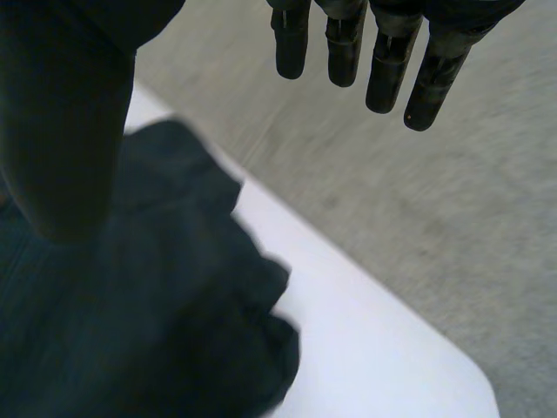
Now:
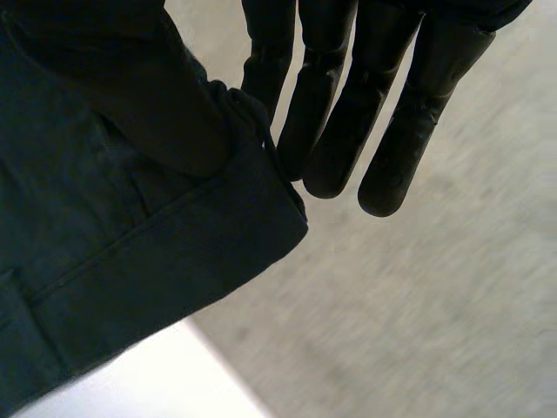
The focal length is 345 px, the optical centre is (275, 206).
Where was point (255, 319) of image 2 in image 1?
[344, 184]
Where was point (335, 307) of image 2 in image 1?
[432, 158]
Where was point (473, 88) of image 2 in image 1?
out of view
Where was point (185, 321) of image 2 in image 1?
[272, 197]
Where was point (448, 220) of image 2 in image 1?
out of view
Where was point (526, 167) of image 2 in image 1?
out of view
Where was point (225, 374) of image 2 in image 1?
[322, 239]
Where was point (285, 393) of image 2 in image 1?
[383, 250]
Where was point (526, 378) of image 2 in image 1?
out of view
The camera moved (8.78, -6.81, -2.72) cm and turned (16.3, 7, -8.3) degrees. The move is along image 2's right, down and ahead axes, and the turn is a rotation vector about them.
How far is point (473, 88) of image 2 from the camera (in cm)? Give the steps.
In image 1: out of view, so can't triangulate
Depth by eye: about 63.8 cm
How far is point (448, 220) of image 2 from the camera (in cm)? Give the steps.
In image 1: out of view, so can't triangulate
Depth by eye: about 62.9 cm
